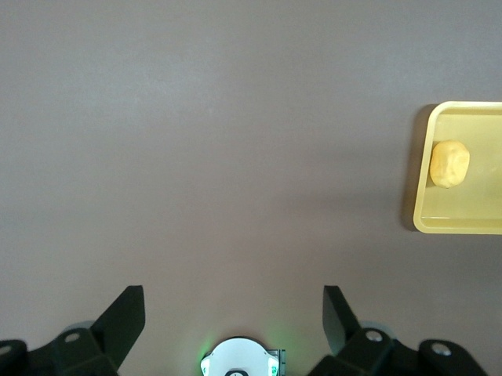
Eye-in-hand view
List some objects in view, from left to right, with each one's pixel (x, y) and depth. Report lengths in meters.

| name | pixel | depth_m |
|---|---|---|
| white round device | [238, 356] | 0.700 |
| yellow potato | [450, 159] | 0.566 |
| yellow plastic tray | [474, 206] | 0.615 |

